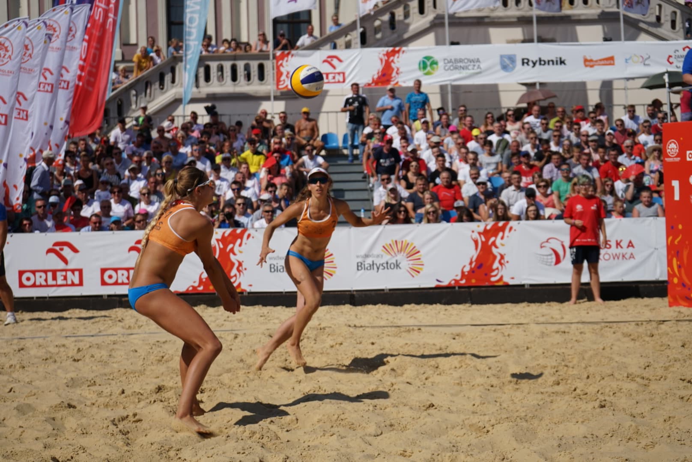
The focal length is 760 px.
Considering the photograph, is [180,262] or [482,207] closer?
[180,262]

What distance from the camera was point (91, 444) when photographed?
16.0 feet

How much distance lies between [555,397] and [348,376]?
177 cm

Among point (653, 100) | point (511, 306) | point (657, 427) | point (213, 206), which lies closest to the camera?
point (657, 427)

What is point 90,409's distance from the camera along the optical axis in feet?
18.6

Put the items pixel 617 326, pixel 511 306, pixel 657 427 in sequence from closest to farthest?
1. pixel 657 427
2. pixel 617 326
3. pixel 511 306

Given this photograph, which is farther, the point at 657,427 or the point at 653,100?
the point at 653,100

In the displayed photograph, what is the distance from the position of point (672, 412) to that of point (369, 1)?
14.7 metres

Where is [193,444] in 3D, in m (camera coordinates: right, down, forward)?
(-0.97, 1.36, 4.82)

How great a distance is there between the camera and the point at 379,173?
14625 millimetres

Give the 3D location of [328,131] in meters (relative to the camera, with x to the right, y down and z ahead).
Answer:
(-0.43, -2.46, 18.80)

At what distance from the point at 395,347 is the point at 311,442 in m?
3.05

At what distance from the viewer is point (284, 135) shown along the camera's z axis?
15562 mm

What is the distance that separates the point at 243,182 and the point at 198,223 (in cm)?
924

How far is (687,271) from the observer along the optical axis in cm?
903

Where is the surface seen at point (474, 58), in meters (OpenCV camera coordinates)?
(2.97, -3.98, 17.47)

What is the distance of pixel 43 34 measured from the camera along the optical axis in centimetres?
1170

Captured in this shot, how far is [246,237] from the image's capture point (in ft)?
37.9

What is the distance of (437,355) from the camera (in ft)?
24.2

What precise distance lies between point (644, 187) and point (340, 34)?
9.39m

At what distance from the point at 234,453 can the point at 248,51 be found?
57.3ft

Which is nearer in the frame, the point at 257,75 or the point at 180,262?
the point at 180,262

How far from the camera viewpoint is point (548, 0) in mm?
19234
